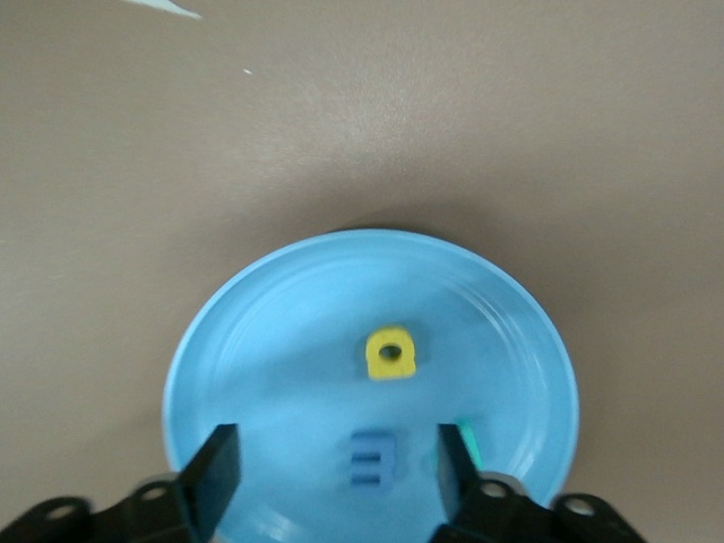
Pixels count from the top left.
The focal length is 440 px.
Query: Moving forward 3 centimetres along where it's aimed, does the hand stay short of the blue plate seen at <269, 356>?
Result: Yes
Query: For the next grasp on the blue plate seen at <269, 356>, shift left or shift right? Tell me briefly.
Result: Measured against the claw, the blue plate seen at <269, 356> lies left.
